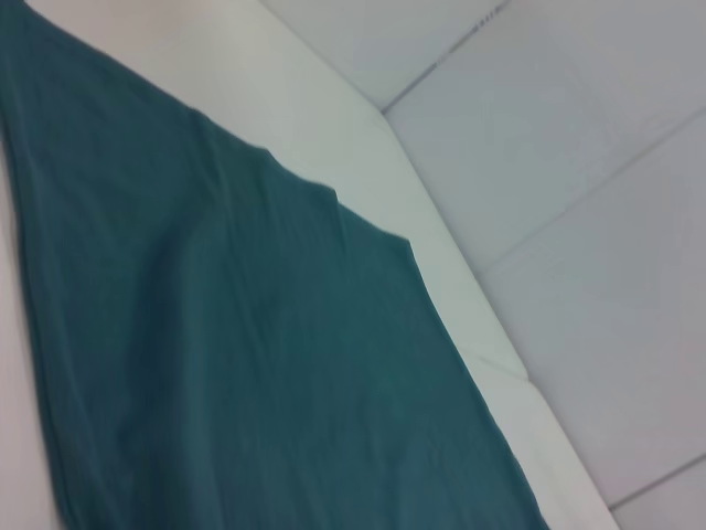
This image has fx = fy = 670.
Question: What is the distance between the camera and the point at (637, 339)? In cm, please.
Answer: 90.8 centimeters.

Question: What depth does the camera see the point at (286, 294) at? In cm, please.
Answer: 50.3 centimeters.

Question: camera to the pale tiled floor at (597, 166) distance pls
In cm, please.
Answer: 100.8 centimeters.

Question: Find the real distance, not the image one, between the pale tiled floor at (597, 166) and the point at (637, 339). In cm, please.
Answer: 26.8 centimeters.

